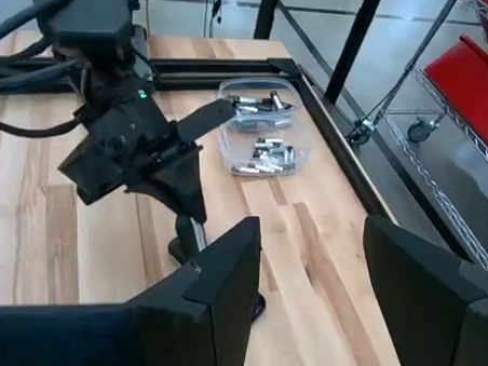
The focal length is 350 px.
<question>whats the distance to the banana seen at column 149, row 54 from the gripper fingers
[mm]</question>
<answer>No banana in this image.</answer>
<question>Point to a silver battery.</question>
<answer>column 200, row 235</answer>
